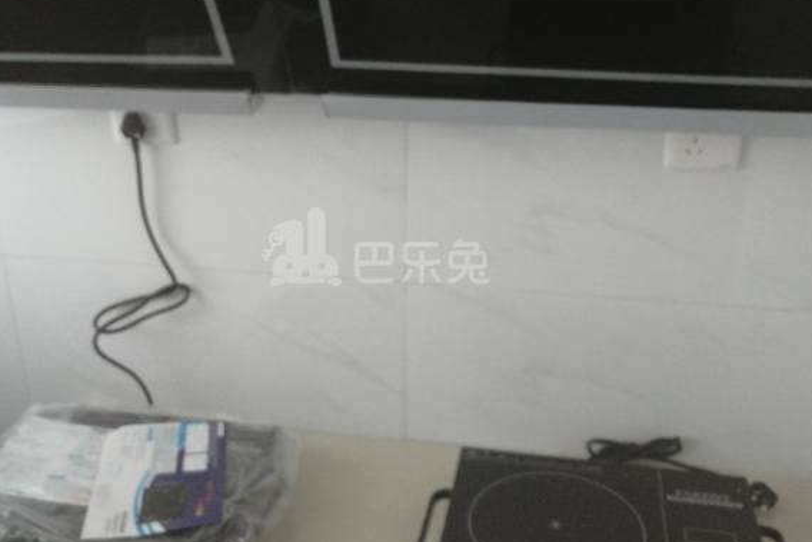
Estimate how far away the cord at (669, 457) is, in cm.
110.9
